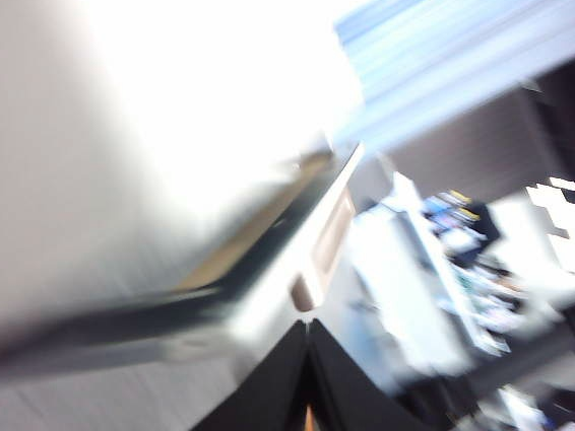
Camera-to-pixel (254, 285) range?
=> 195 mm
How far is pixel (272, 383) from pixel (150, 247)?
=> 329 mm
Tell me the distance between the camera and pixel (138, 429).
=> 312 mm
What is the depth value of pixel (150, 247)?
=> 397 mm
For this image, determine the depth of pixel (267, 361).
=> 97 mm
quick check: pixel (328, 365) or pixel (368, 63) closer to cam?
=> pixel (328, 365)
